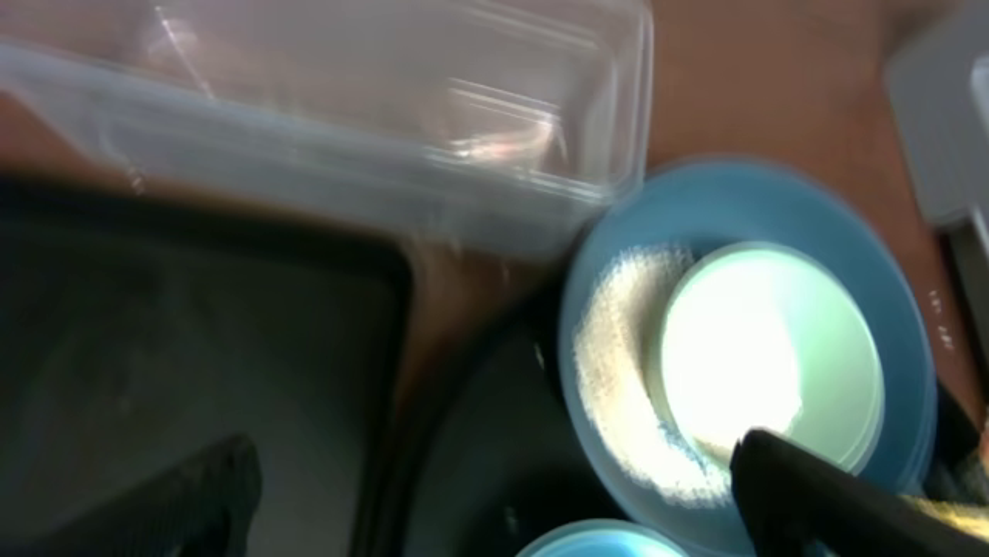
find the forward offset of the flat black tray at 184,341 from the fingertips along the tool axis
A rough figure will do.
15 cm.
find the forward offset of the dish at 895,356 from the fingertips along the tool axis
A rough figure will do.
15 cm.
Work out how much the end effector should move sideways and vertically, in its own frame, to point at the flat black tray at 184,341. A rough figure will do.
Left 16 cm and down 7 cm.
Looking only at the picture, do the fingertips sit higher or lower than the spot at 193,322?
Lower.
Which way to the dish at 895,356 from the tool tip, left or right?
Right.
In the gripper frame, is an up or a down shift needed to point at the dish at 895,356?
Down.
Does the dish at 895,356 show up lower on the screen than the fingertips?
No.
